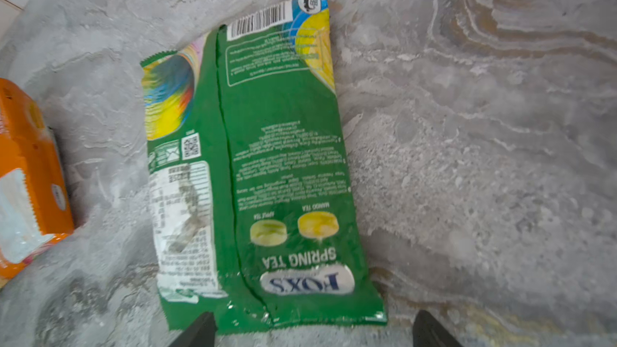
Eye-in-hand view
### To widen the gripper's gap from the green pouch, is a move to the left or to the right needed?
Right.

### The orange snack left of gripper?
Yes.

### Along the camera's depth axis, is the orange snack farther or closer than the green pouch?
Farther.

